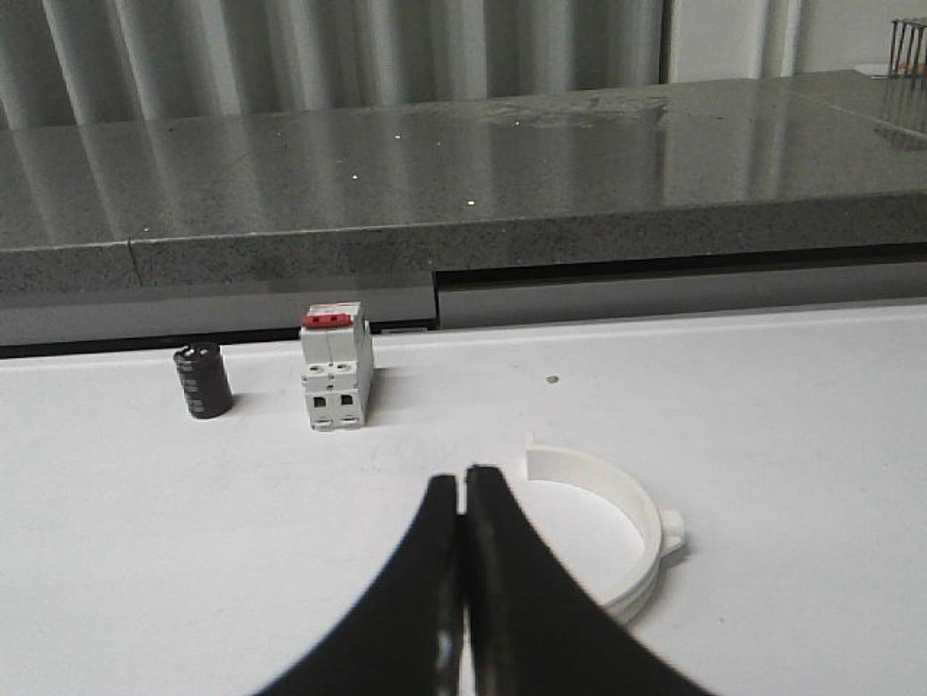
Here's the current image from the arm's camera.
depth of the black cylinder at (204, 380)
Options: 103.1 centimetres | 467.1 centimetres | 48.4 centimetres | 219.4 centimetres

48.4 centimetres

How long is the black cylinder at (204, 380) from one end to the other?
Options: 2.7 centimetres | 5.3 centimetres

5.3 centimetres

